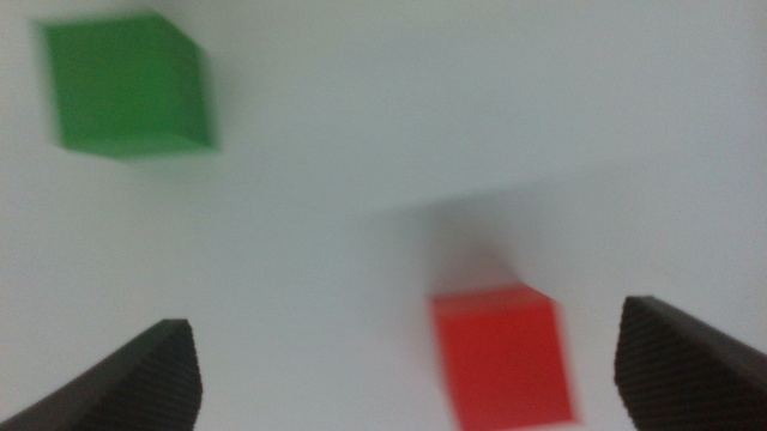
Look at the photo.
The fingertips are 14.2 centimeters off the work surface.
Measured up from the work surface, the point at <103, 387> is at 17.7 centimeters.
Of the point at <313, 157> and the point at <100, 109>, the point at <100, 109> is higher.
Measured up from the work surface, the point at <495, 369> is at 5.1 centimeters.
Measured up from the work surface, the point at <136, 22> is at 5.8 centimeters.
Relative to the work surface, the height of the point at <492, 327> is 5.0 centimeters.
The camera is 26.1 centimeters above the work surface.
